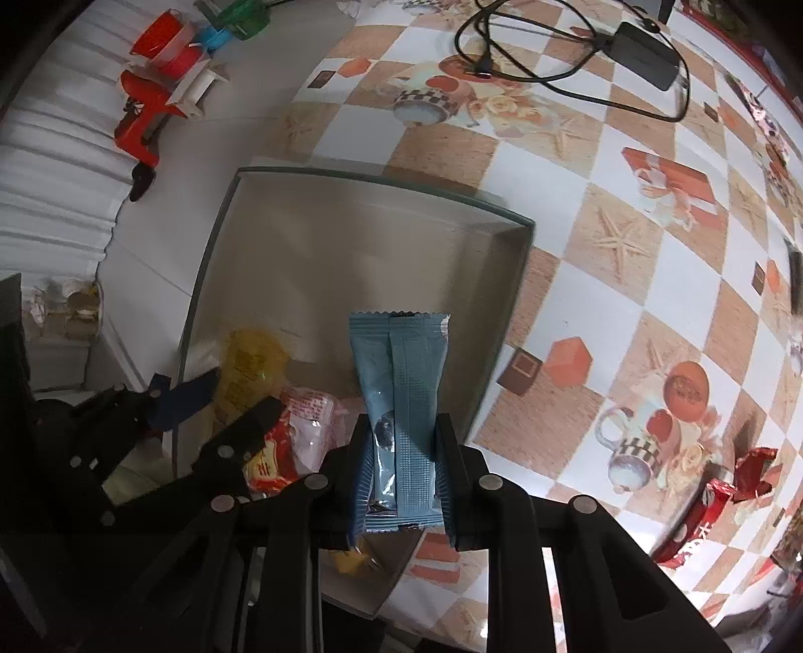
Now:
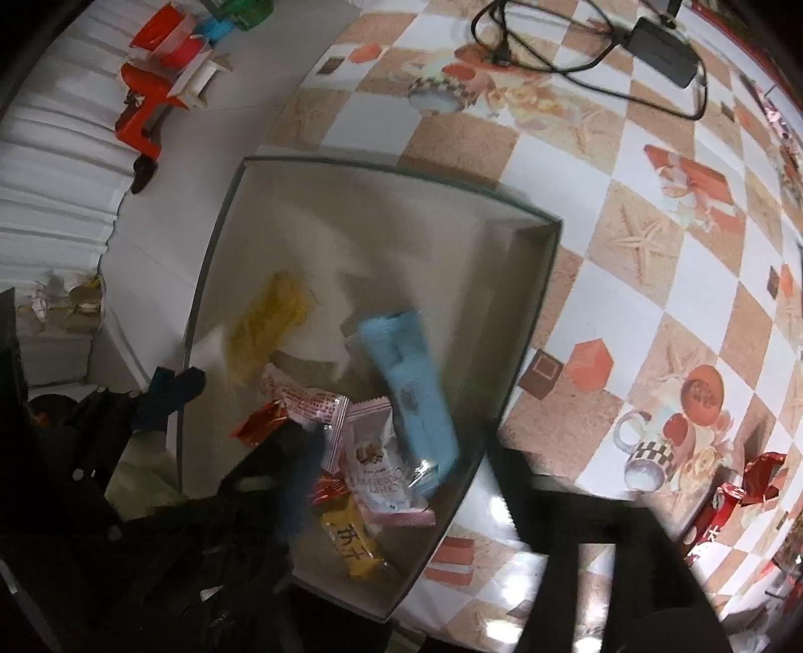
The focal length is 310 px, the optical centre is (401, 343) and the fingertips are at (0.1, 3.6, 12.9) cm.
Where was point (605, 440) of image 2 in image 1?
[587, 436]
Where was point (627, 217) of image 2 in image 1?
[604, 218]
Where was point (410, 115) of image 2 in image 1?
[395, 126]
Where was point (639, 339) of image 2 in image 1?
[618, 336]
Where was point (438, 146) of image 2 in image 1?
[421, 156]
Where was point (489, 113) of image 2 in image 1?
[470, 123]
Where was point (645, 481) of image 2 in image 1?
[630, 478]
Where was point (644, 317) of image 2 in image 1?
[623, 314]
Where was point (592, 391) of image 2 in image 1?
[571, 388]
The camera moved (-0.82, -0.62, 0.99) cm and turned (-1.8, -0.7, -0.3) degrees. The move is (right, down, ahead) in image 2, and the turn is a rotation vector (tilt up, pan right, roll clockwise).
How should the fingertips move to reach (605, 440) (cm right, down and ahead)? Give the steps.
Match in image 1: (587, 436)
Lens distortion: too large to triangulate
Estimated depth ~ 16.5 cm
Right of the camera ~ 13.5 cm
Down from the camera ~ 6.4 cm
Offset = (right, down, depth) - fingertips = (13.5, 6.4, 16.5) - (0.1, 3.6, 12.9) = (13.4, 2.8, 3.6) cm
Between the fingers? no
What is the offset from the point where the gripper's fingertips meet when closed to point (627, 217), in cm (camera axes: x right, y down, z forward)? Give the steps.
Match in image 1: (604, 218)
Lens distortion: too large to triangulate
Estimated depth ~ 15.2 cm
Right of the camera ~ 15.0 cm
Down from the camera ~ -8.4 cm
Offset = (right, down, depth) - fingertips = (15.0, -8.4, 15.2) - (0.1, 3.6, 12.9) = (14.9, -12.0, 2.3) cm
Between the fingers? no
